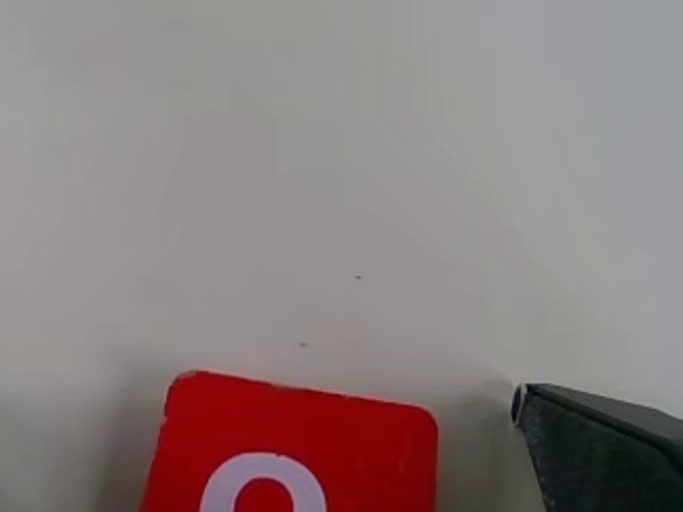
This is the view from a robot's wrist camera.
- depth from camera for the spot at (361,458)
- 94mm
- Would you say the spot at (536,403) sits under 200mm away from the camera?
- yes
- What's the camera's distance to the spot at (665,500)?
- 75mm
